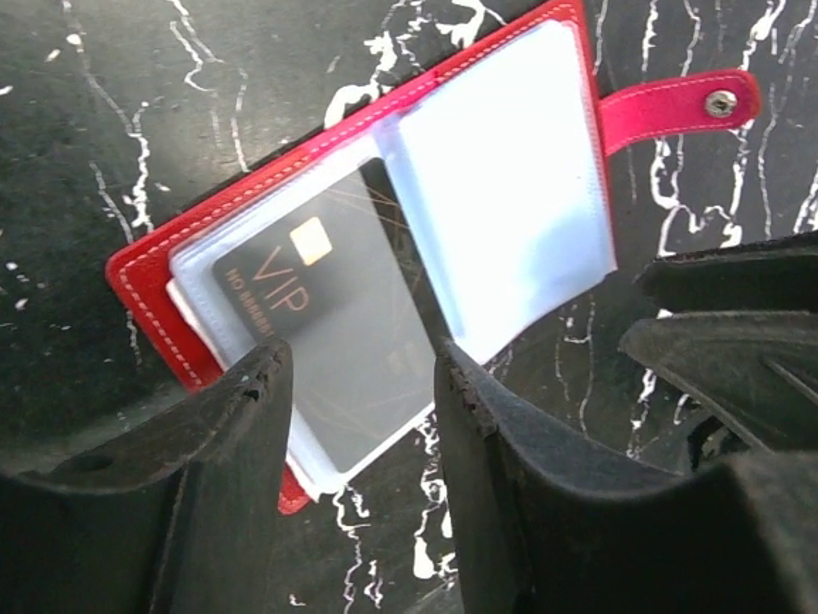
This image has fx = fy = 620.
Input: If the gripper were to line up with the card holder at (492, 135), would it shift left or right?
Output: The card holder at (492, 135) lies to the gripper's right.
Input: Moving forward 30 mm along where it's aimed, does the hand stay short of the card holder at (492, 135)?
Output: yes
